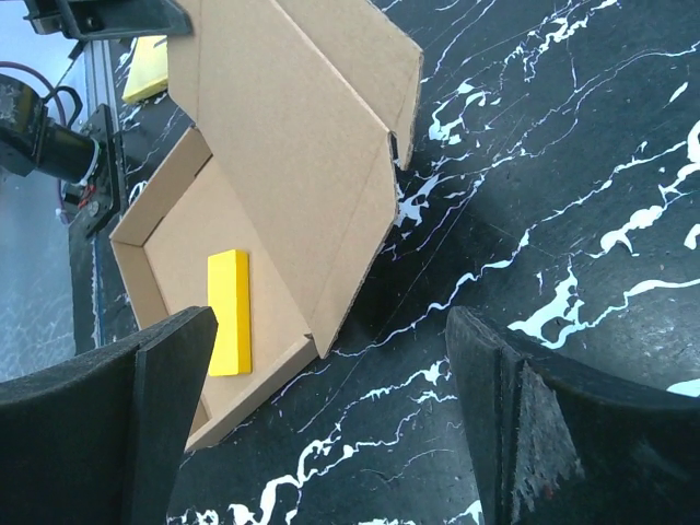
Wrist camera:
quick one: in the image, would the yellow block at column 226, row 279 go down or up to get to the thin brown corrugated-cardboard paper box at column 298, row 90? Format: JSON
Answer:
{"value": "up"}
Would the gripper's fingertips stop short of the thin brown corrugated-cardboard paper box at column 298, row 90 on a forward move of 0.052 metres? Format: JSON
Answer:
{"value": true}
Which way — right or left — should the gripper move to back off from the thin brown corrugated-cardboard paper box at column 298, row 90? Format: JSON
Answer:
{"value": "right"}
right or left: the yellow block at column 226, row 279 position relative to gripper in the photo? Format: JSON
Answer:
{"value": "left"}
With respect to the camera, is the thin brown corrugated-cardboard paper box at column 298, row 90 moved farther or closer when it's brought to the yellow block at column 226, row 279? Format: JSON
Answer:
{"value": "farther"}
